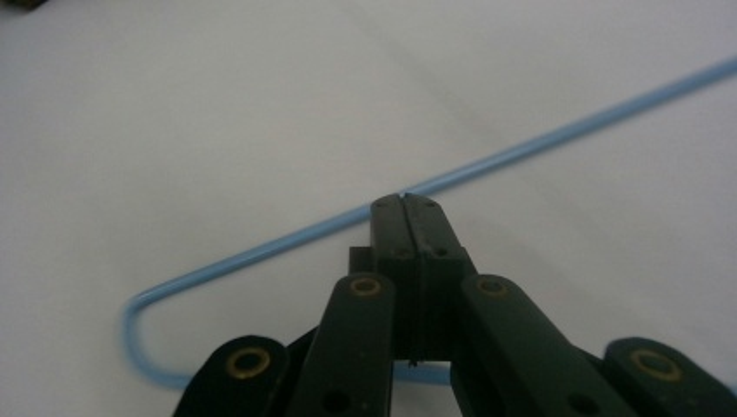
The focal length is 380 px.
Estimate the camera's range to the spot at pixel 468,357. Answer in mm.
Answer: about 70 mm
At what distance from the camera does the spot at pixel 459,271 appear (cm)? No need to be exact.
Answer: about 8 cm
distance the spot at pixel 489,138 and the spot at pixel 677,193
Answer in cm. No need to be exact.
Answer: about 8 cm
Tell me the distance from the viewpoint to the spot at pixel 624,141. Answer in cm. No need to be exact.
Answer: about 16 cm
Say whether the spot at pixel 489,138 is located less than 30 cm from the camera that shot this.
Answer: yes
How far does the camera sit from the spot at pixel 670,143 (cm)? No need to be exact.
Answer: about 15 cm
